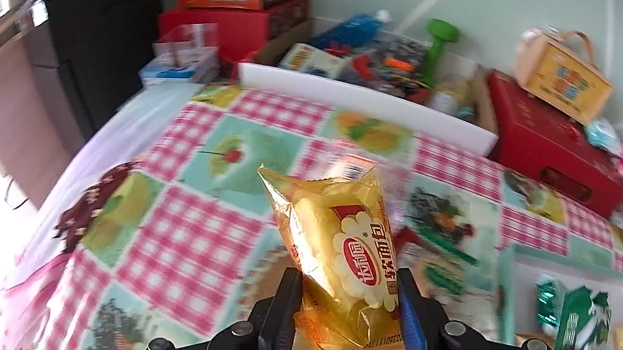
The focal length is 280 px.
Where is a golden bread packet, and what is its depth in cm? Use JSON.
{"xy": [334, 224], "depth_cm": 10.9}
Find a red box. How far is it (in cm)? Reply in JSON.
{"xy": [542, 143], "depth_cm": 39.5}
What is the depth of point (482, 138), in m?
0.37
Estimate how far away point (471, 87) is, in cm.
55.6
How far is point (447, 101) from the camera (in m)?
0.43
